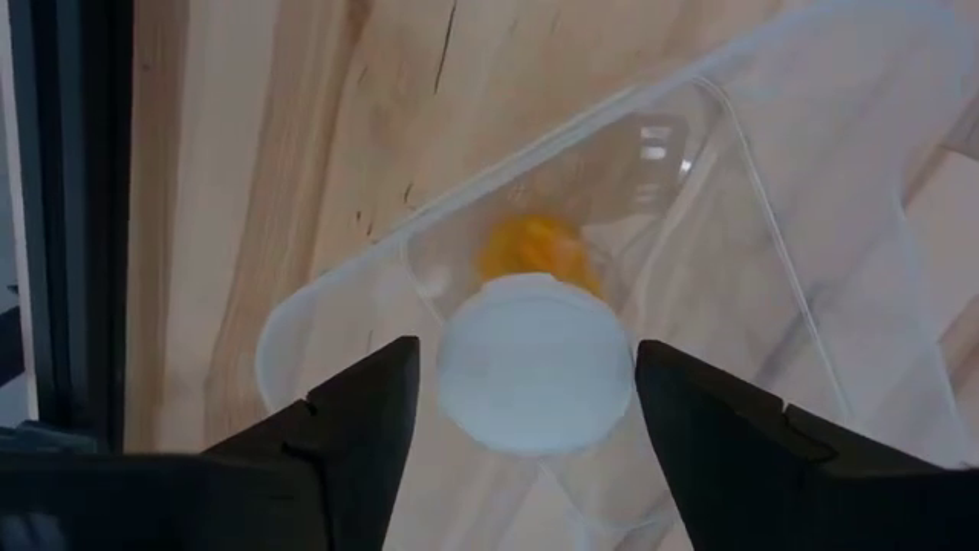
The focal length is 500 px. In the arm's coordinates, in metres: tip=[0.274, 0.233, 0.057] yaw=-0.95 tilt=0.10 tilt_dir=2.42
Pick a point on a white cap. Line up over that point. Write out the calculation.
White cap: pixel (534, 368)
Going straight down, the gripper lands at: (539, 367)
Offset right in the image ~ -0.001 m
Offset up in the image ~ 0.006 m
Image right, in the arm's axes = (cos(yaw), sin(yaw)) = (cos(-0.95), sin(-0.95)) = (0.582, -0.813)
Image up, in the arm's axes = (-sin(yaw), cos(yaw)) = (0.813, 0.582)
Move = offset right * image right + offset up * image up = -0.001 * (0.582, -0.813) + 0.006 * (0.813, 0.582) = (0.004, 0.004) m
New position = tip + move = (0.274, 0.233) + (0.004, 0.004) = (0.278, 0.237) m
Distance to move = sqrt(0.004**2 + 0.004**2) = 0.006 m
Lined up already (within 0.02 m)? 0.006 < 0.02, so yes
